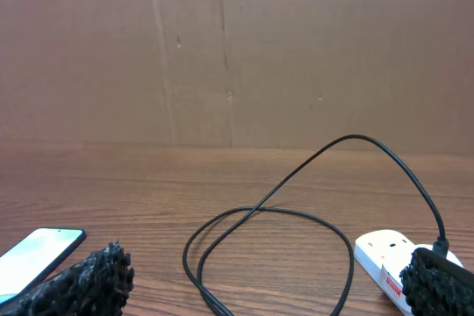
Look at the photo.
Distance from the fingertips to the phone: 38 cm.
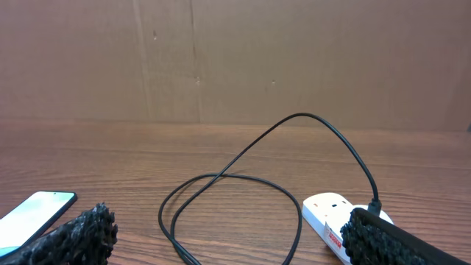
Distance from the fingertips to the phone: 38 cm.
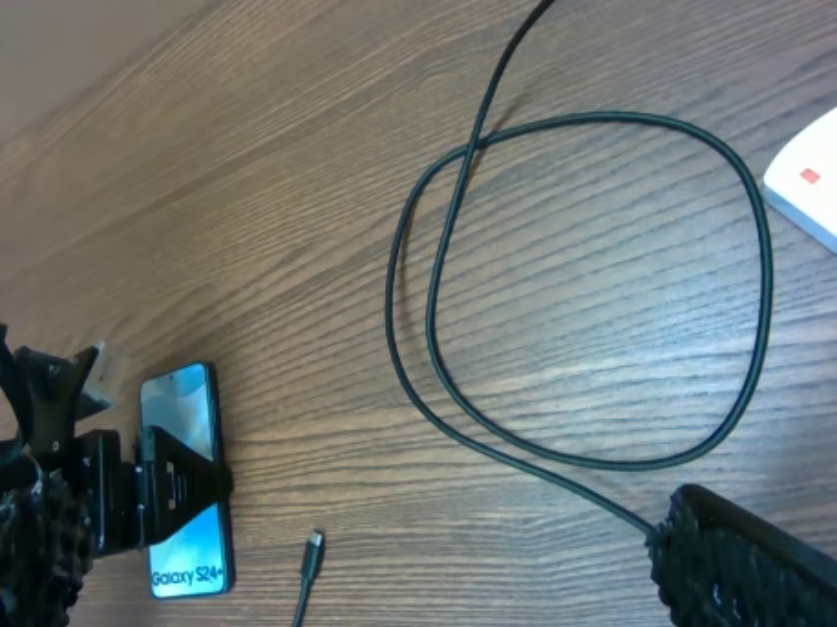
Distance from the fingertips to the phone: 36 cm.
